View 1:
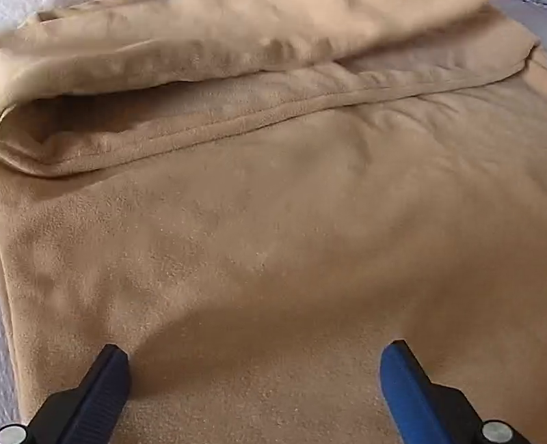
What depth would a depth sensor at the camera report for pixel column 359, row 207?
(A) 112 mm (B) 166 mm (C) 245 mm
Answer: (B) 166 mm
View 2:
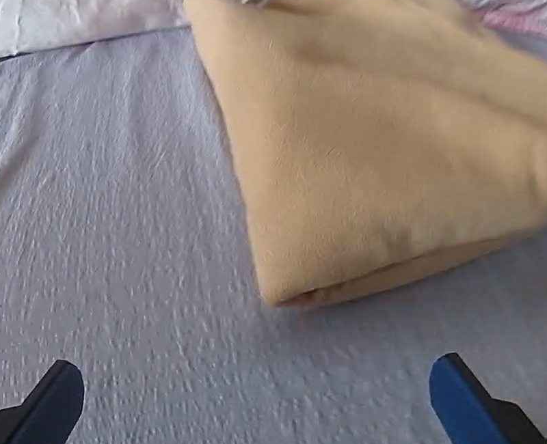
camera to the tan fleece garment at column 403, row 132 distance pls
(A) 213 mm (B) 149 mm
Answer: (B) 149 mm
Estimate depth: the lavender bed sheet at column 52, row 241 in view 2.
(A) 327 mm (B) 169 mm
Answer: (B) 169 mm
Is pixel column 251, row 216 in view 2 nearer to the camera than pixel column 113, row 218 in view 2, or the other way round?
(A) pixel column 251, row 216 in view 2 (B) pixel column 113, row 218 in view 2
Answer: (A) pixel column 251, row 216 in view 2
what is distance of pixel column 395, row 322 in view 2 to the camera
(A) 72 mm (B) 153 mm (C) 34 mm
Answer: (B) 153 mm
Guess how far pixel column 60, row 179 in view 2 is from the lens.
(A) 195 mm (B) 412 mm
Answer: (A) 195 mm
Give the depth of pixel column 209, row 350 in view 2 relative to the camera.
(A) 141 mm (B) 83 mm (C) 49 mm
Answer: (A) 141 mm
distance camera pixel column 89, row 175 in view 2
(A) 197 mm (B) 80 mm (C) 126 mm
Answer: (A) 197 mm
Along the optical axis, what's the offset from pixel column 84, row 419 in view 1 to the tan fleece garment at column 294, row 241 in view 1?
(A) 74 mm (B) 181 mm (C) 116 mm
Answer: (A) 74 mm
